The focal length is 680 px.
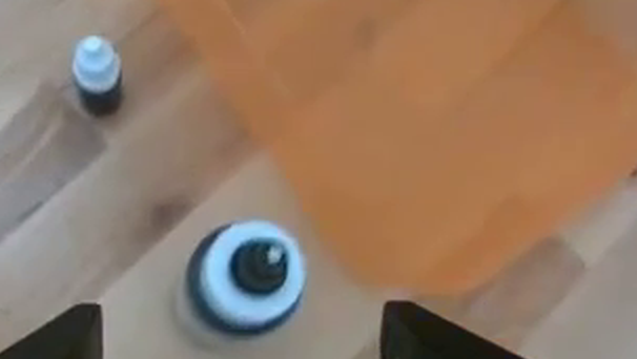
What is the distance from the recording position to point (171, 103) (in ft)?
0.95

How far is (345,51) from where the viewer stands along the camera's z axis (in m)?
0.32

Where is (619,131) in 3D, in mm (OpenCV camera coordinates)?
(133, -21, 342)

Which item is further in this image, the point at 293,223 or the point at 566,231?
the point at 566,231

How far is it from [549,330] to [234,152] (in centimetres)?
15.4

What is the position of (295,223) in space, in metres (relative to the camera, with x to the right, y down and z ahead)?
(-0.011, 0.019, 0.291)

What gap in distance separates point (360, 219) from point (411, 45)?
0.09 metres

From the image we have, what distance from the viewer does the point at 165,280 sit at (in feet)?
0.89

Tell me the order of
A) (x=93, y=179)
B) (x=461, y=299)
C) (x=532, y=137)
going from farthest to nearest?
(x=532, y=137), (x=461, y=299), (x=93, y=179)

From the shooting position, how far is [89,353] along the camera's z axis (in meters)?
0.09

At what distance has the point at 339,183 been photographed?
0.986ft

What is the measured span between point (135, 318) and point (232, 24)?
12.0cm

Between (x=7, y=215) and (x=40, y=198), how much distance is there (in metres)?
0.01

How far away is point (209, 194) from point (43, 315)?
0.09m

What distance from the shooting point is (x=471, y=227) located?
311 mm

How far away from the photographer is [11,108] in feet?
0.89

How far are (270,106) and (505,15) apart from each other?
0.13m

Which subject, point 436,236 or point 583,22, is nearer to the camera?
point 436,236

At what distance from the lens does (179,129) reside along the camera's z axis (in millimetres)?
288

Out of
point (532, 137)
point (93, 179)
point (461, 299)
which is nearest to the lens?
point (93, 179)

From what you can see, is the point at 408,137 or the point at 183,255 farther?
the point at 408,137

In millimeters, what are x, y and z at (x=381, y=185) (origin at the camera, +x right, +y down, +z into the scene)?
(25, 3, 305)

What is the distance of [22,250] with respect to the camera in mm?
258
